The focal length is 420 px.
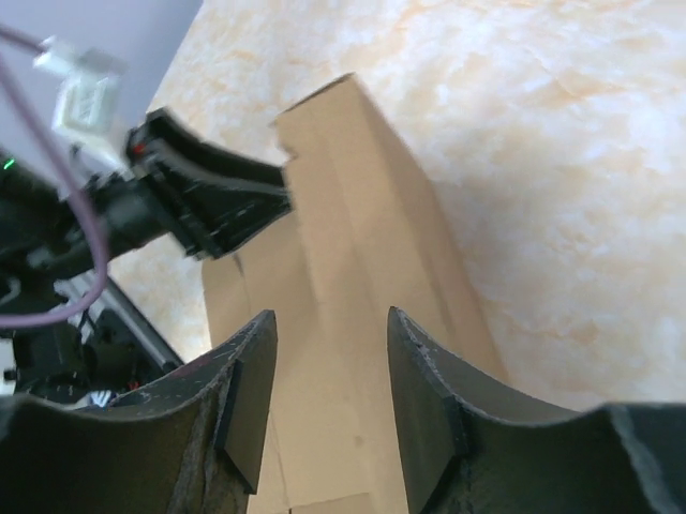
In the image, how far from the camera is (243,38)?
1.905 feet

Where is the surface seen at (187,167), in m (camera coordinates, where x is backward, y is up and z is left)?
(-0.291, 0.065, 0.108)

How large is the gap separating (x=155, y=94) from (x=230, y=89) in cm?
17.2

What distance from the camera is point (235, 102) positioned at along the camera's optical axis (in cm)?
56.4

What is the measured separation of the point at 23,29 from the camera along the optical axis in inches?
21.72

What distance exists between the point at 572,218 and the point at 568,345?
0.102m

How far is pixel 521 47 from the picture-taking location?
38.7 cm

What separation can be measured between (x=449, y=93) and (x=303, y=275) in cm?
23.9

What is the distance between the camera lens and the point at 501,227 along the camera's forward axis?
14.43 inches

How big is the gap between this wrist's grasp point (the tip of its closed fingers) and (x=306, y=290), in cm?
30.6

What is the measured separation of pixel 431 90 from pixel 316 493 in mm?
415

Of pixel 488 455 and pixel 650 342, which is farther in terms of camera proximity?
pixel 650 342

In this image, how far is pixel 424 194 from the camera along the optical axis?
328mm

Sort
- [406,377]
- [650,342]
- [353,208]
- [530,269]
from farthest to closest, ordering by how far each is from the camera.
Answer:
1. [530,269]
2. [650,342]
3. [353,208]
4. [406,377]

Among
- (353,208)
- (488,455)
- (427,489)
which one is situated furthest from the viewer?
(353,208)

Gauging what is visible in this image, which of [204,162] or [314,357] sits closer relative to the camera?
[204,162]

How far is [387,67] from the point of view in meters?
0.455

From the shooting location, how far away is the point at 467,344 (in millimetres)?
225

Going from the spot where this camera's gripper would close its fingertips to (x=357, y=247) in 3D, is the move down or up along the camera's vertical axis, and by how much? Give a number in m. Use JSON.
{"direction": "up", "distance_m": 0.027}

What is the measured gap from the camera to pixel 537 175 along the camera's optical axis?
0.360 m

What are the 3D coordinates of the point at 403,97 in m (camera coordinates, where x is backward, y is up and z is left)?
(-0.438, 0.170, -0.064)

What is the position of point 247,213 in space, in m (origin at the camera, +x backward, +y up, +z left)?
(-0.328, 0.037, 0.075)

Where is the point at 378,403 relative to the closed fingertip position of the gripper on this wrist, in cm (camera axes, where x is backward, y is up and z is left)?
(-4.9, -4.7, -2.1)

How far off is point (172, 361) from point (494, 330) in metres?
0.396

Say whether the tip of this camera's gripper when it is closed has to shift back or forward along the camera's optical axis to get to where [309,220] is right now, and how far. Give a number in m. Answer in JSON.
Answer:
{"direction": "forward", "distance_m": 0.087}

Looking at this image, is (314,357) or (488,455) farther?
(314,357)

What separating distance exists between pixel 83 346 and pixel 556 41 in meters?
0.604
